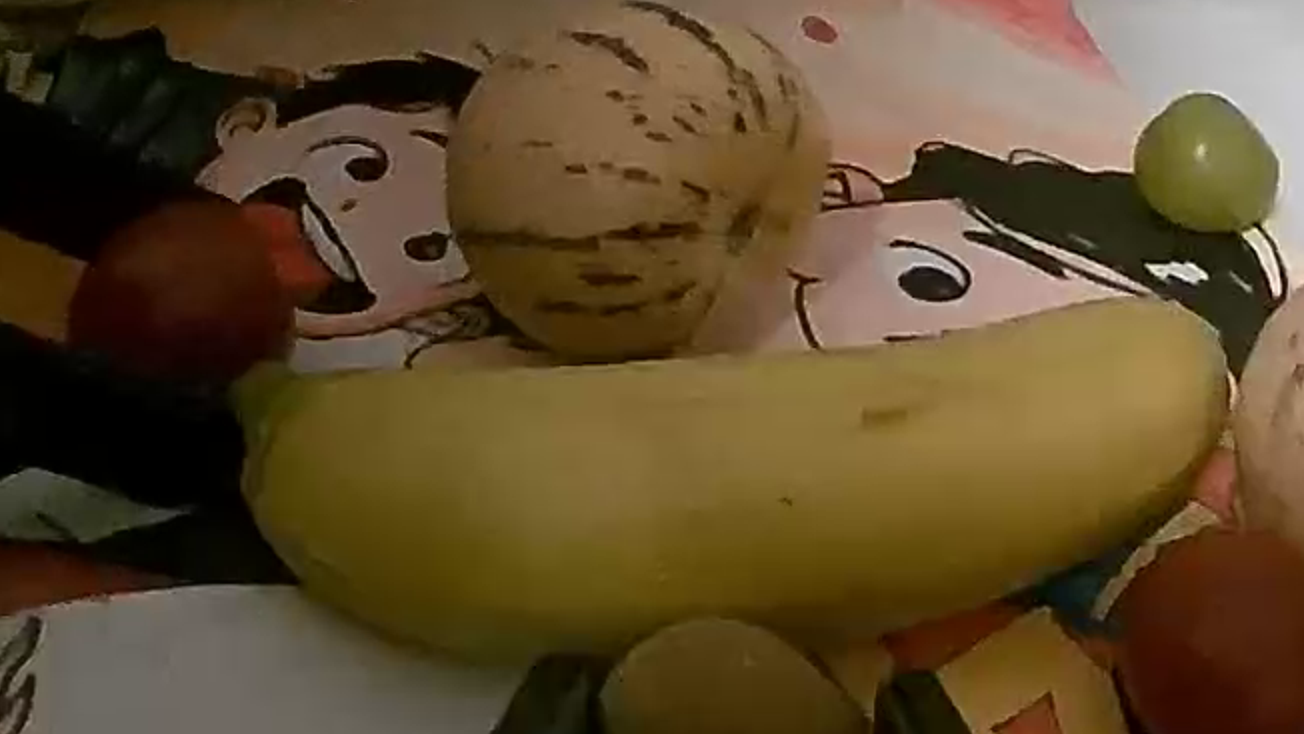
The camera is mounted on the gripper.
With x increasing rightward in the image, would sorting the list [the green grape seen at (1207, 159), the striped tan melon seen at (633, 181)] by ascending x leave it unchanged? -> No
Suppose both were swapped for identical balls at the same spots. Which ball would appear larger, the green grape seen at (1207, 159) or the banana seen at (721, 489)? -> The banana
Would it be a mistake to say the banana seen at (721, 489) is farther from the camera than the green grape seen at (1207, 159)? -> Yes
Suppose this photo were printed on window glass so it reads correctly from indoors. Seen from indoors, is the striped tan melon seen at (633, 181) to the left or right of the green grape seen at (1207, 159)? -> Left
